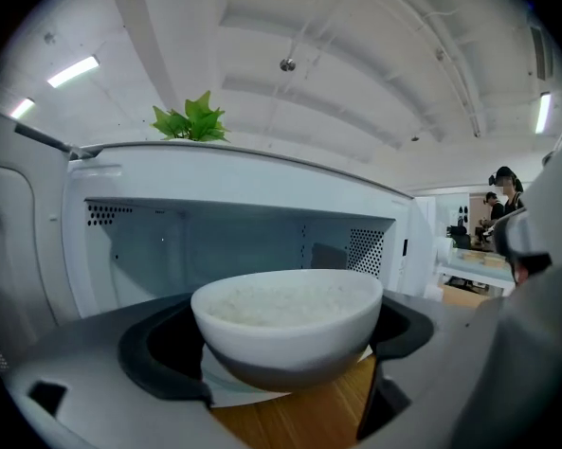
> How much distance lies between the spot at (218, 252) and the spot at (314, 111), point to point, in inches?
153.3 inches
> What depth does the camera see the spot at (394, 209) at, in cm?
13.7 centimeters
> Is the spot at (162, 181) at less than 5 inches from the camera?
yes
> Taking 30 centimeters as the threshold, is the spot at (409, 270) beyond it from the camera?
no
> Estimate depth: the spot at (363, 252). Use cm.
18.6 centimeters
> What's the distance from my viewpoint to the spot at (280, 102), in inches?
105.0 inches
